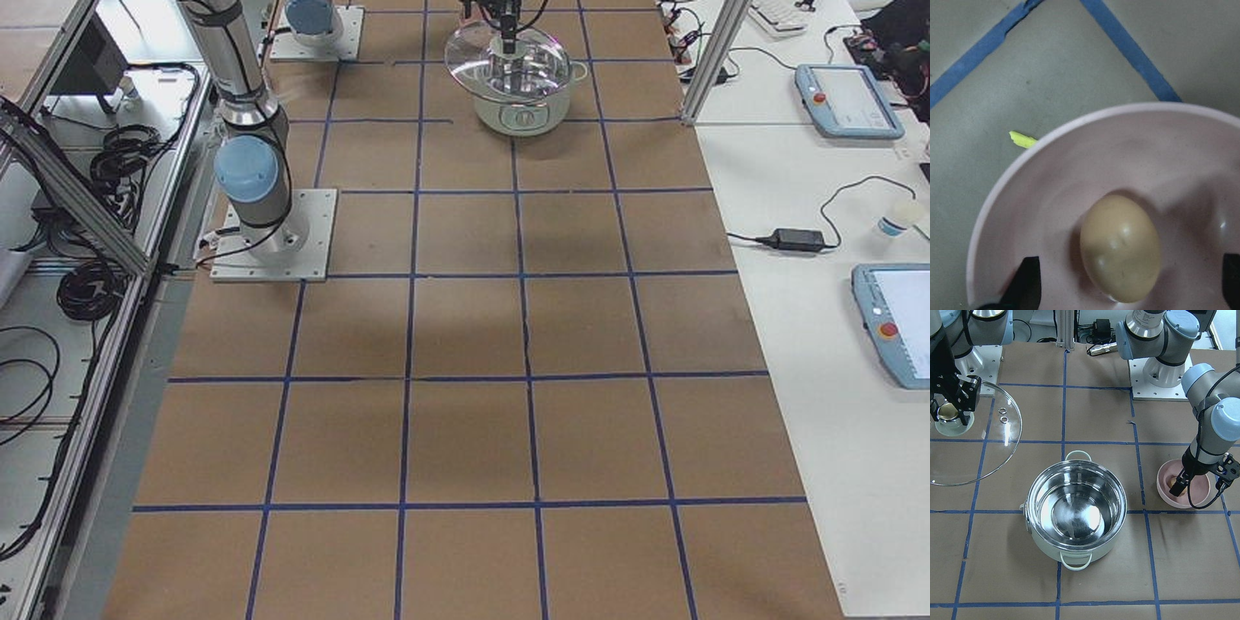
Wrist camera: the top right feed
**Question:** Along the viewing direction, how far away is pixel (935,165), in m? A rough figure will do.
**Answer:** 0.19 m, roughly.

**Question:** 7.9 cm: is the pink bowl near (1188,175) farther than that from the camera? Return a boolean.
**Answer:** True

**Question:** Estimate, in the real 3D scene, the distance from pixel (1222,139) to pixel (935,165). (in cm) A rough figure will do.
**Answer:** Close to 17 cm.

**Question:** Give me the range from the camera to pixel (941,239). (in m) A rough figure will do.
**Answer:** Depth: 0.20 m.

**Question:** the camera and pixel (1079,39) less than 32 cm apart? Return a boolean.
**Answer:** True

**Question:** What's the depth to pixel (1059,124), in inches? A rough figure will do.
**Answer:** Roughly 7 in from the viewpoint.

